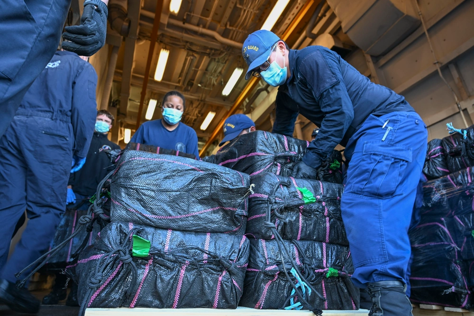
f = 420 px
How far away from the viewer does the blue surgical mask seen at x=275, y=74 sit (metres)? Just the number.
1.73
How far away does the mesh wrapping on bale seen at x=162, y=268 sit from the point where this was shot (metres)? Just the number.
1.30
Please estimate how far the blue surgical mask seen at x=275, y=74 lies from the eyeglasses seen at x=263, y=66. Use metres. Just the number.
0.07
When you look at this photo, can you tell me which of the two, the point at x=54, y=119 or the point at x=170, y=172, is positioned farther away from the camera that took it?
point at x=54, y=119
How far do you reckon the blue ball cap seen at x=258, y=49 is from the mesh wrapping on bale seen at x=162, y=268 (metres)? Just the number.
0.95
Say the depth of the point at x=361, y=196. Use metres. Just the number.
1.42
Tell me which of the teal rope seen at x=303, y=290 and the eyeglasses sits nearer to the lens.
teal rope
